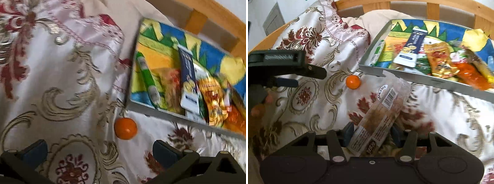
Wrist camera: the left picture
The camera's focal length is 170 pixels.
1. Where along the depth axis is the colourful grey-rimmed tray near (146, 110), counting from the camera? (Unit: cm) Reply in plain English.
Somewhere near 26.6 cm.
2. How much is the width of the small orange fruit near (125, 128)? (Unit: cm) Reply in plain English.
roughly 3.5 cm
3. I want to know how far the white bedspread near (9, 80) is from the camera. (Unit: cm) Reply in plain English.
Around 17.5 cm.
4. Looking at this photo, what's the depth of the small orange fruit near (125, 128)? (Unit: cm) Reply in plain English.
The camera is 23.4 cm from the small orange fruit near (125, 128).
